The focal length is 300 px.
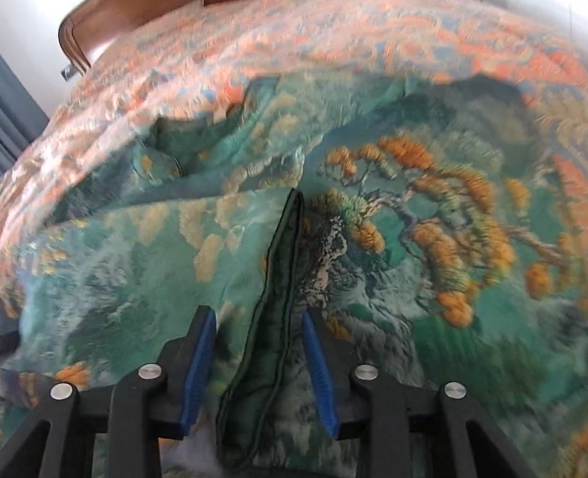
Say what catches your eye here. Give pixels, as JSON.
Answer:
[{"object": "garment", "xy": [436, 248]}]

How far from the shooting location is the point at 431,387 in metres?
0.088

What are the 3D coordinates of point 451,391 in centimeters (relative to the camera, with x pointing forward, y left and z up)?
(6.8, -4.5, -4.2)

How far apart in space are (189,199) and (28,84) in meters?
2.493

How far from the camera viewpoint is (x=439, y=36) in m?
0.289

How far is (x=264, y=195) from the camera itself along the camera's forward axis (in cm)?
14.5

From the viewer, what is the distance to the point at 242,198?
151 mm

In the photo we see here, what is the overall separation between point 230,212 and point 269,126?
124mm

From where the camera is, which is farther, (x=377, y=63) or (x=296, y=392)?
(x=377, y=63)

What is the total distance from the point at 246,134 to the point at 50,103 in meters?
2.368

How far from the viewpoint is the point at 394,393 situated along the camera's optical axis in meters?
0.069

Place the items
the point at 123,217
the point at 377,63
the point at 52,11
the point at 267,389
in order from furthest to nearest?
the point at 52,11
the point at 377,63
the point at 123,217
the point at 267,389

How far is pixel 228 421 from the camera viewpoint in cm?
9.5

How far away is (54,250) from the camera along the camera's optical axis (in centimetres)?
19.2

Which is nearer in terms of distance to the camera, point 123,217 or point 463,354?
point 463,354

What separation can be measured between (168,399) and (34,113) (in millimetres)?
2578

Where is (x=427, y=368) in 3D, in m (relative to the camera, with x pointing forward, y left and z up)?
(0.092, -0.047, -0.044)

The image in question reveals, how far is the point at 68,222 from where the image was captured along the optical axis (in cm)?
21.0
